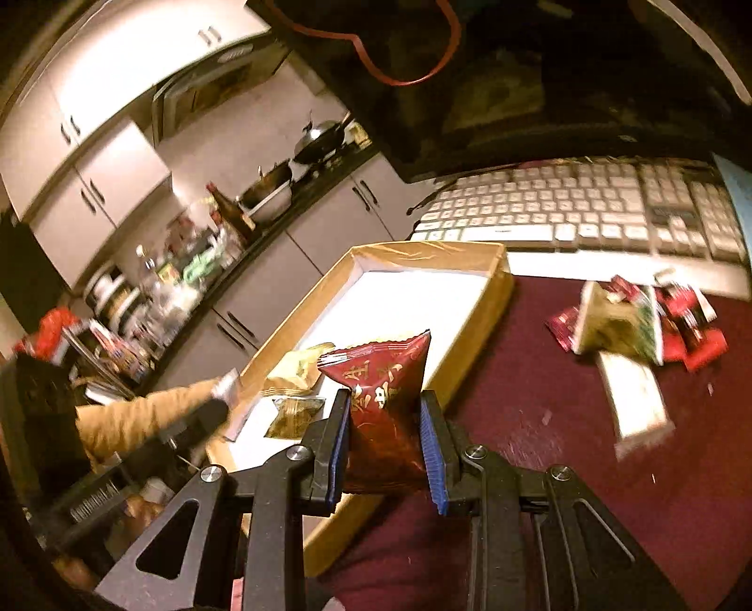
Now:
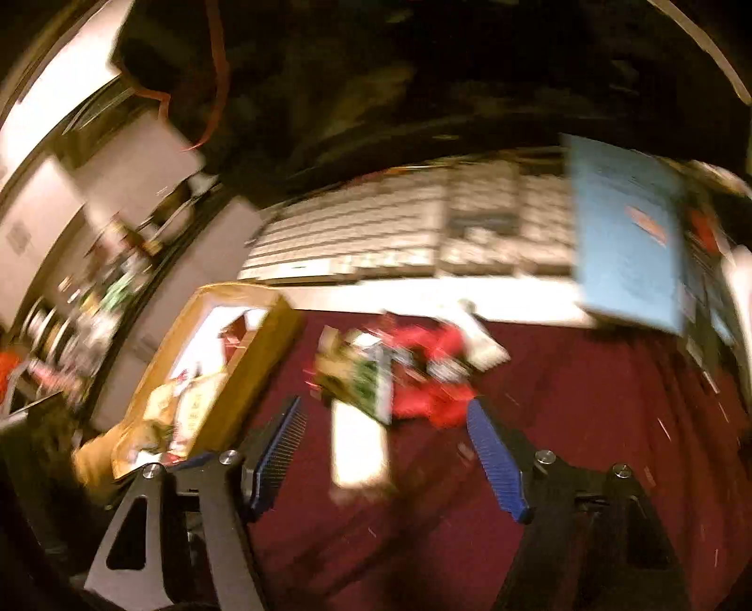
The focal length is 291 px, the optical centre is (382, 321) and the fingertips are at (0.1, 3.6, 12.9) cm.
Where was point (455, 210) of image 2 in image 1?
[652, 199]
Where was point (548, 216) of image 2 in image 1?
[718, 215]
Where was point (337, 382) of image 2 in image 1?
[620, 325]
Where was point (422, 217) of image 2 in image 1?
[628, 201]
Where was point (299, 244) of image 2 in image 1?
[491, 211]
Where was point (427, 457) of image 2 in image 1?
[685, 397]
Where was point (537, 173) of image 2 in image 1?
[699, 181]
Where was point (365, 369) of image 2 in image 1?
[645, 313]
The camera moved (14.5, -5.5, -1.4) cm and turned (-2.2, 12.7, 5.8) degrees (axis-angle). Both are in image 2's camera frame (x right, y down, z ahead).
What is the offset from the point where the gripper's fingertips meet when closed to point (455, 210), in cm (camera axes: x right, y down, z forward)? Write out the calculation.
In image 1: (652, 199)
Lens distortion: too large to triangulate
Depth ≈ 23.1 cm
Right of the camera ≈ 6.2 cm
Down from the camera ≈ -9.6 cm
From the fingertips = (right, down, depth) − fingertips = (6.2, -9.6, 23.1) − (0.1, 3.6, 12.9) = (6.1, -13.2, 10.2) cm
Between the fingers? no
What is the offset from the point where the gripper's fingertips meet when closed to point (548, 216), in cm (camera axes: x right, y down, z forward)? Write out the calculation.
In image 1: (718, 215)
Lens distortion: too large to triangulate
Depth ≈ 18.4 cm
Right of the camera ≈ 12.6 cm
Down from the camera ≈ -8.0 cm
From the fingertips = (right, down, depth) − fingertips = (12.6, -8.0, 18.4) − (0.1, 3.6, 12.9) = (12.5, -11.6, 5.5) cm
Between the fingers? no
